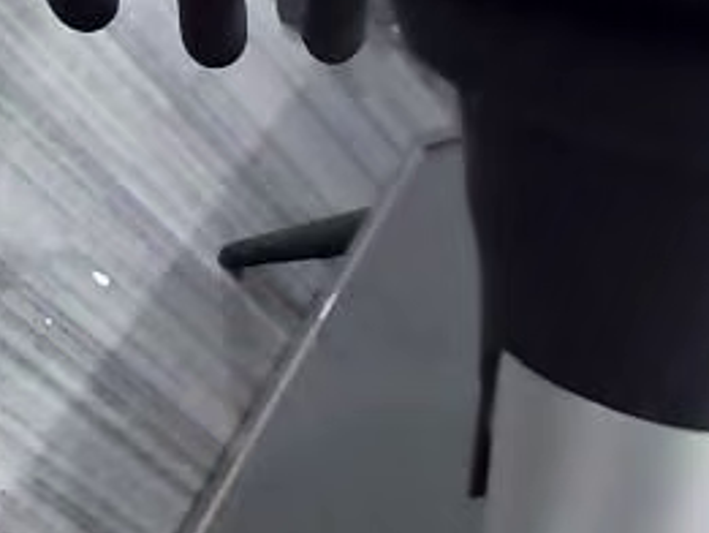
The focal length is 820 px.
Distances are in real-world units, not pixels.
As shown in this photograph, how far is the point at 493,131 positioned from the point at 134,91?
686 mm

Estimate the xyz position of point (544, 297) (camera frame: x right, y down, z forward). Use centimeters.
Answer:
(1.5, 0.2, 6.4)

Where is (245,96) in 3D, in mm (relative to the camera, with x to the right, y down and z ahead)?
(-105, -163, 771)

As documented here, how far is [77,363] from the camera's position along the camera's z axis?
0.67m

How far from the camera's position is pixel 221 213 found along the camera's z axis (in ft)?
2.48

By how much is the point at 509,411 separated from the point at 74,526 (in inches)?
26.33

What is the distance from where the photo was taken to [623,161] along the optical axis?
5.4 cm

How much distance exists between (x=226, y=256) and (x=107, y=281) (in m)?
0.11

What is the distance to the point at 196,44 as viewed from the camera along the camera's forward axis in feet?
0.70

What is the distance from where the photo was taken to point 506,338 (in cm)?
7.0

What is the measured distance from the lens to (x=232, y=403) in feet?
2.51

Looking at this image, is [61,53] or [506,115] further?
[61,53]

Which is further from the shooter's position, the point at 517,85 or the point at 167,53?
the point at 167,53

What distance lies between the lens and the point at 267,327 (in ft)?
2.59

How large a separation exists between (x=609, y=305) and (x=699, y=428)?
12mm

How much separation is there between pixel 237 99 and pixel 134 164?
0.406ft

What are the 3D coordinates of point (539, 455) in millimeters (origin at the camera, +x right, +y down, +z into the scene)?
(16, 16, 72)

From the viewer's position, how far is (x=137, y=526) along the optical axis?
708 mm

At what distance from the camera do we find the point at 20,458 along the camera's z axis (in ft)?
2.12
